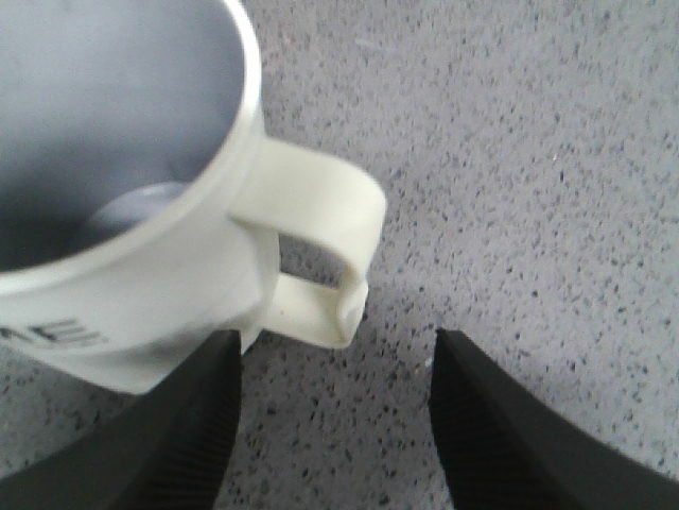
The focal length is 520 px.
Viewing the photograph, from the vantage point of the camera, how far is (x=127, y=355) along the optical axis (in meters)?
0.11

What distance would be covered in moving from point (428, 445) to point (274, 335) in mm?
57

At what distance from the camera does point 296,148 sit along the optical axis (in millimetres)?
102

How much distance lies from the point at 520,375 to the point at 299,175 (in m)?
0.11

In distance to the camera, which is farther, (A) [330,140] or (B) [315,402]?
(A) [330,140]

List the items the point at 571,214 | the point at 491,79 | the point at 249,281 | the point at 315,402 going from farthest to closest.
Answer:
the point at 491,79
the point at 571,214
the point at 315,402
the point at 249,281

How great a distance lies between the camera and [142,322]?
101 mm

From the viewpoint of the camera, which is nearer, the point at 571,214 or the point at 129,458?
the point at 129,458

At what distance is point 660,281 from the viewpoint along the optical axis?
182mm

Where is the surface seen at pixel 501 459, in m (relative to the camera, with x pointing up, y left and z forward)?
(-0.031, -0.024, 0.076)

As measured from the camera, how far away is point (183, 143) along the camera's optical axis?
16.5cm

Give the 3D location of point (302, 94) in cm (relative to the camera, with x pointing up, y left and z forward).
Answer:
(6.0, 1.3, 21.1)

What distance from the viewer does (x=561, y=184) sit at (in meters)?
0.20

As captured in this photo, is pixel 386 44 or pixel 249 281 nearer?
pixel 249 281

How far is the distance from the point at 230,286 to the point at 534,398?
0.07 meters

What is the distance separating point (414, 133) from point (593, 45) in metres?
0.10

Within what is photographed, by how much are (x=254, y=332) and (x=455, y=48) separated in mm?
151

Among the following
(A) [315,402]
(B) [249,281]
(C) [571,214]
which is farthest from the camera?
(C) [571,214]

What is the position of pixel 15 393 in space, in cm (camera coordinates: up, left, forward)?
(-4.5, 9.6, 15.7)

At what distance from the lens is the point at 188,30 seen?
0.12 metres

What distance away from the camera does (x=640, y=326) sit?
0.17m

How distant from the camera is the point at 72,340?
0.10 metres

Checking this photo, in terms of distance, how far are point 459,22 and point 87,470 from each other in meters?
0.23
